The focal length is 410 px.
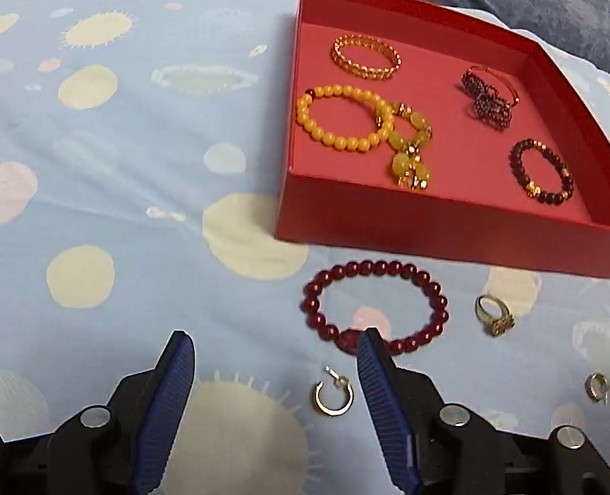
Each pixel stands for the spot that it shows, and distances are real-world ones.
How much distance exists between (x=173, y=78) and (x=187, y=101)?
0.029m

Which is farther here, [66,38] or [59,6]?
[59,6]

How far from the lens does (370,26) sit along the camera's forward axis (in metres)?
0.325

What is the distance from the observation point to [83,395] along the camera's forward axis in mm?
141

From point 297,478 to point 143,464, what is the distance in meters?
0.092

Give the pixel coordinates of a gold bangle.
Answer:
(366,58)

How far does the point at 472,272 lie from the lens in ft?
0.687

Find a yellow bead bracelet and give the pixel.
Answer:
(326, 139)

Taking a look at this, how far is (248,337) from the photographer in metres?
0.170

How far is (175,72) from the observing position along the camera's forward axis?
0.259 metres

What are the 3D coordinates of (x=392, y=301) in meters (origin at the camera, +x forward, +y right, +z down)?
(0.193, 0.042, 0.026)

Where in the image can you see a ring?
[490,313]

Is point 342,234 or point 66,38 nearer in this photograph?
point 342,234

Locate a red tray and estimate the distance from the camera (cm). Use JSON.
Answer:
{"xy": [440, 233], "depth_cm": 18.8}

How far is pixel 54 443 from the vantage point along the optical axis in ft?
0.205

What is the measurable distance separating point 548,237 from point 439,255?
0.202ft

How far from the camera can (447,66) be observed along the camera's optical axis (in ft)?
1.082

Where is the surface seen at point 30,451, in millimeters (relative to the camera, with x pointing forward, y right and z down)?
(66, -58, 46)

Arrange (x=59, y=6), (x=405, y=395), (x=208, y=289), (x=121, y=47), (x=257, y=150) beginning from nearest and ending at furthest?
1. (x=405, y=395)
2. (x=208, y=289)
3. (x=257, y=150)
4. (x=121, y=47)
5. (x=59, y=6)

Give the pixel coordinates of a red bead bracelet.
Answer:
(339, 273)

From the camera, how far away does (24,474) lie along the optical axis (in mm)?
59

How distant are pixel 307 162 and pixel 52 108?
0.570 feet
